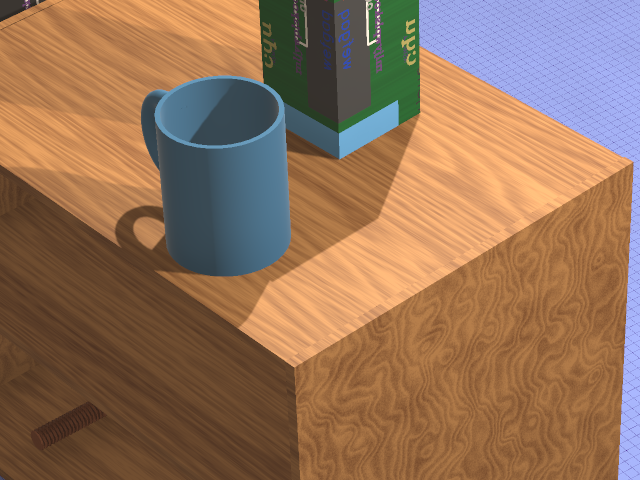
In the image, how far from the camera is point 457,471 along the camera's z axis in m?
1.556

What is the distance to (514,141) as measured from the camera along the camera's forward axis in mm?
1562

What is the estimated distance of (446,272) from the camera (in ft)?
4.783

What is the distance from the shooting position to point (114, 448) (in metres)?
1.781

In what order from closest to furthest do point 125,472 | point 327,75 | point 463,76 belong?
point 327,75
point 463,76
point 125,472

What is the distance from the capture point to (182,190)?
56.47 inches

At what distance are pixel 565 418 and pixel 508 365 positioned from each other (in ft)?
0.304

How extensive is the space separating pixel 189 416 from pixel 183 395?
0.069 ft

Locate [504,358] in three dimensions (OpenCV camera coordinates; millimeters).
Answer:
(113, 72, 1536)

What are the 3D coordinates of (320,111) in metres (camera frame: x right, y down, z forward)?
(0.000, -0.079, 1.544)

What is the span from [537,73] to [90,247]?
1.871ft

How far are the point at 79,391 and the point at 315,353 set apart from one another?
26.4cm

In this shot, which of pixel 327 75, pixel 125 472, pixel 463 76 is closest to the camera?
pixel 327 75

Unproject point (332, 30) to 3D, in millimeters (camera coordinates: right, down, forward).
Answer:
(7, -125, 1497)

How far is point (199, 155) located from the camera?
141.2 cm

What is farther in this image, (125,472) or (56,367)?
(125,472)

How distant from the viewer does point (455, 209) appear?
59.34 inches

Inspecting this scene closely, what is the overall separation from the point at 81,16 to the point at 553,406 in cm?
41.4

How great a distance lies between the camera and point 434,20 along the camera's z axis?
87.94 inches

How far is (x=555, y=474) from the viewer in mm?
1638

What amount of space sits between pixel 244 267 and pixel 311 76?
14.3cm

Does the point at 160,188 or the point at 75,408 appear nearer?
the point at 160,188

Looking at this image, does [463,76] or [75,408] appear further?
[75,408]
